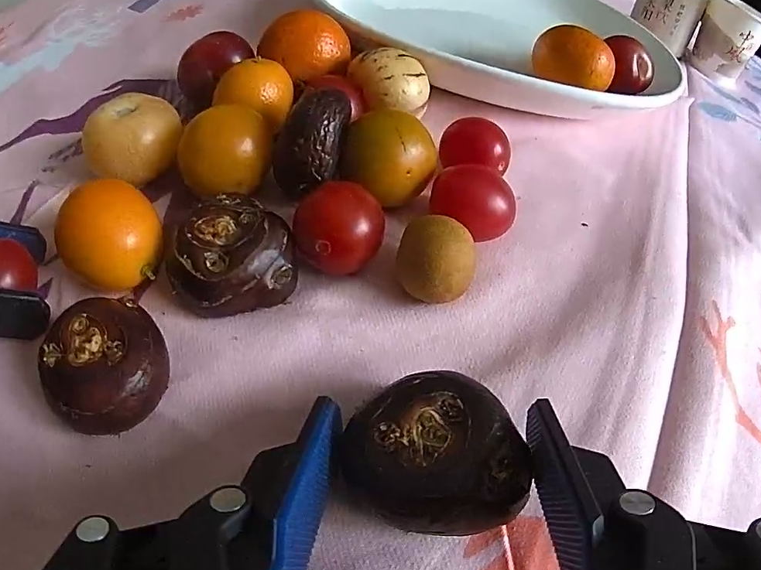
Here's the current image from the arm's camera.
After a horizontal flip of the picture, would the paper cup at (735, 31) sit further to the right or left than the tomato at (339, 220)?
Answer: left
To switch this shot from landscape to portrait, suppose you rotate it a quarter turn to the left, counterclockwise. Would the paper cup then sit below or above the dark brown round fruit at (103, 366)?
Answer: above
With focus locked on the paper cup, does the dark brown round fruit at (103, 366) sit behind the focus or in front of the focus?
Answer: in front of the focus
After a quarter turn clockwise of the image, which of the dark brown round fruit at (103, 366) or the paper cup lies closer to the left edge?
Answer: the dark brown round fruit
If a tool must reach the tomato at (339, 220) from the side facing the dark brown round fruit at (103, 366), is that left or right, from the camera's view?
Answer: left
Which would a tape measure from the camera show a smaller reading for, the paper cup or the dark brown round fruit at (103, 366)?
Answer: the dark brown round fruit
